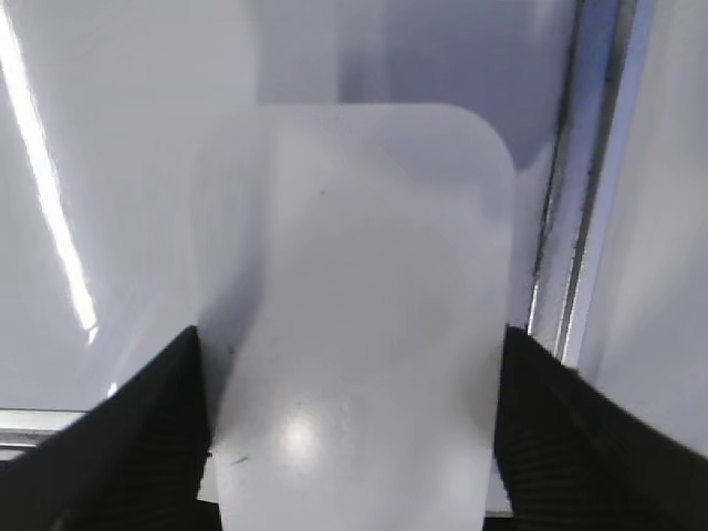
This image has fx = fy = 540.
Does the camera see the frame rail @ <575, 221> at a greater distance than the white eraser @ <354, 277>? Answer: Yes.
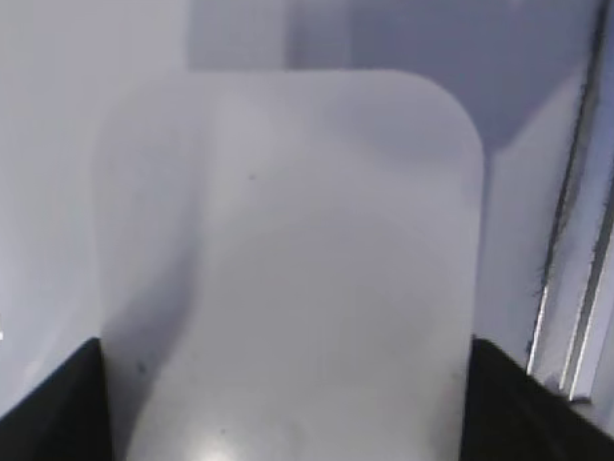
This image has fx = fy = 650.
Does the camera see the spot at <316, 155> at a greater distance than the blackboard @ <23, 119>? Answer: No.
